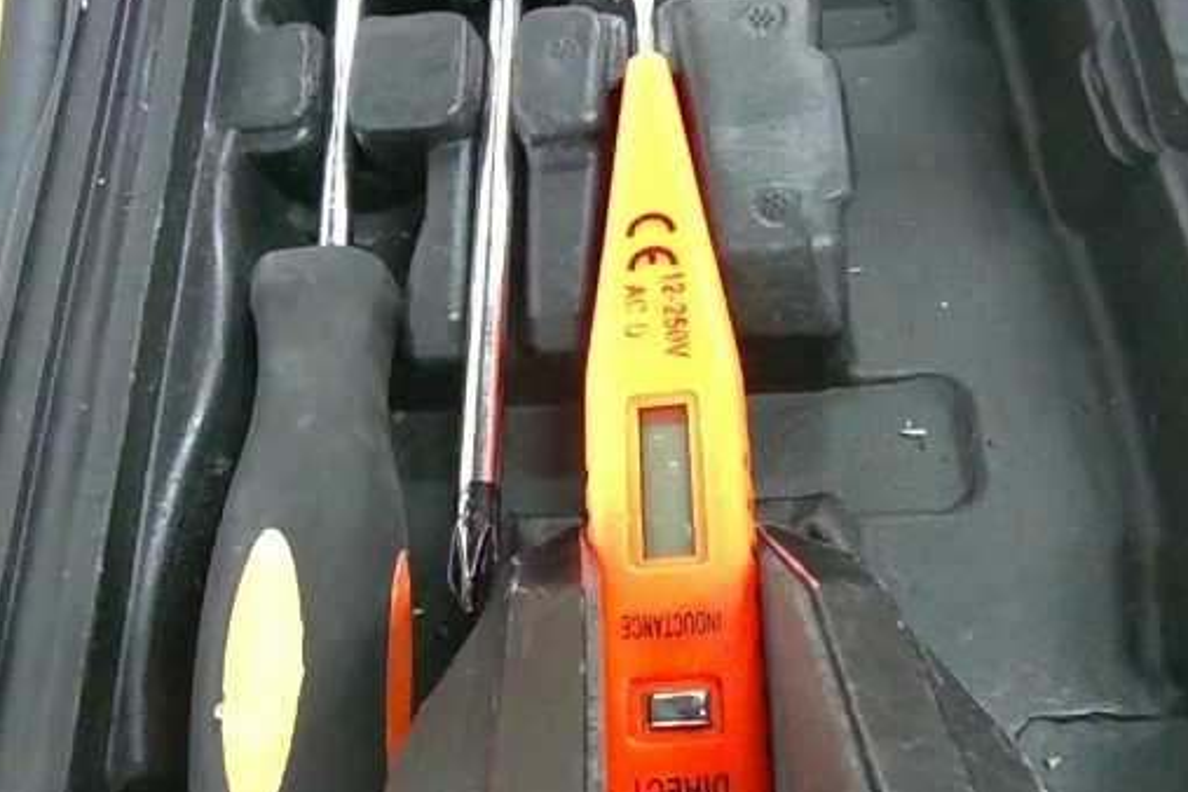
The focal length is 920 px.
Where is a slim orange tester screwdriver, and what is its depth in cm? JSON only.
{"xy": [671, 462], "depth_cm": 9.5}
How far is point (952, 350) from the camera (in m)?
0.121
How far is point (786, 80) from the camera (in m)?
0.115
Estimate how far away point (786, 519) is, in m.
0.104
